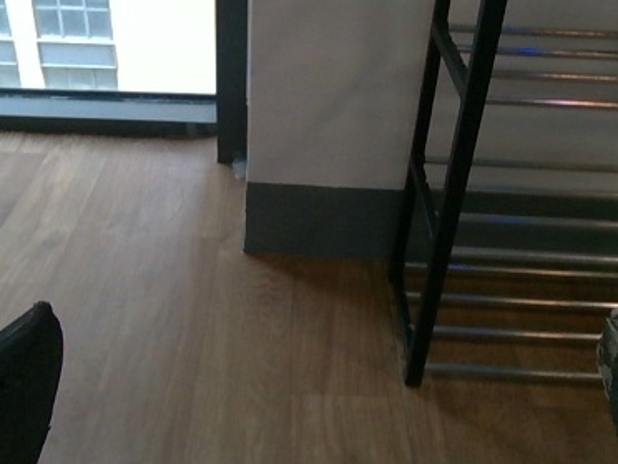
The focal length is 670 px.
What distance separates the spot at 77,436 from the spot at 108,130 (m)?
Answer:
Around 0.705 m.
What distance separates the spot at 30,451 from the spot at 273,170 (m)?
Answer:
Around 0.782 m.
What distance separates the spot at 102,295 from the spot at 67,50 (m)?
Answer:
Around 0.727 m.
